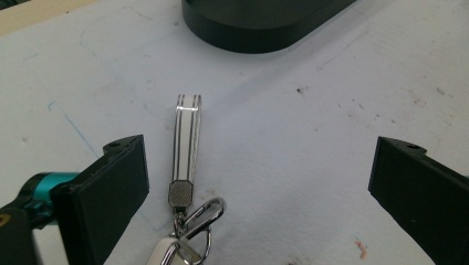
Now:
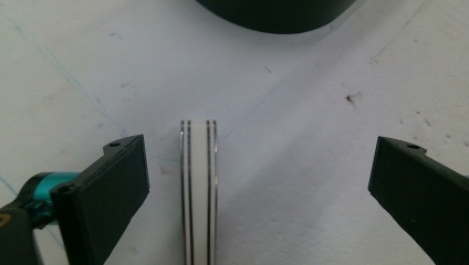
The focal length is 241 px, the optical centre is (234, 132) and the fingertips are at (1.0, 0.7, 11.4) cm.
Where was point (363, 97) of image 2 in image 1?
[309, 90]
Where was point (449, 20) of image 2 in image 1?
[381, 44]
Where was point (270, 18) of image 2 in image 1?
[241, 42]
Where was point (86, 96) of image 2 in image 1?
[126, 87]
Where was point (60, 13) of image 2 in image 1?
[117, 46]
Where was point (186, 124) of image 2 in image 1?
[181, 98]
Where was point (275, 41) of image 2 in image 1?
[247, 58]
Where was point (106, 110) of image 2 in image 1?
[136, 94]
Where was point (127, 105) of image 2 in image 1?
[149, 91]
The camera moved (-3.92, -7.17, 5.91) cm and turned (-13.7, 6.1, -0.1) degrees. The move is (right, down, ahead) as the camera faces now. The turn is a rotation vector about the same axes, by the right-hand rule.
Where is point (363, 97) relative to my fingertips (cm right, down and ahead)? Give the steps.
Same point in image 1: (309, 90)
Lens distortion: small
Without the rotation = (309, 90) rotated by (13.7, -6.1, 0.1) degrees = (286, 29)
Parallax in x = 286 − 363 = -77 px
Pixels from centre = 286 − 234 = 52 px
Depth = (focal length × move right − pixels from centre × move ahead) / parallax = (241 × (-3.92) − 52 × 5.91) / (-77) = (-944.72 − 307.32) / (-77) = -1252.04 / (-77) = 16.3 cm
Right of the camera = (x − centre x) × depth / focal length = (363 − 234) × 16.3 / 241 = 8.7 cm
Down from the camera = (y − centre y) × depth / focal length = (97 − 132) × 16.3 / 241 = -2.4 cm
Offset = (right, down, depth) − fingertips = (8.7, -2.4, 16.3) − (1.0, 0.7, 11.4) = (7.7, -3.1, 4.9) cm
Between the fingers? no
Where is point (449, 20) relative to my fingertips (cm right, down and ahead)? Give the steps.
Same point in image 1: (381, 44)
Lens distortion: small
Without the rotation = (381, 44) rotated by (13.7, -6.1, 0.1) degrees = (363, -21)
Parallax in x = 363 − 449 = -86 px
Pixels from centre = 363 − 234 = 129 px
Depth = (focal length × move right − pixels from centre × move ahead) / parallax = (241 × (-3.92) − 129 × 5.91) / (-86) = (-944.72 − 762.39) / (-86) = -1707.11 / (-86) = 19.9 cm
Right of the camera ≈ 17.9 cm
Down from the camera ≈ -9.4 cm
Offset = (right, down, depth) − fingertips = (17.9, -9.4, 19.9) − (1.0, 0.7, 11.4) = (16.9, -10.1, 8.5) cm
Between the fingers? no
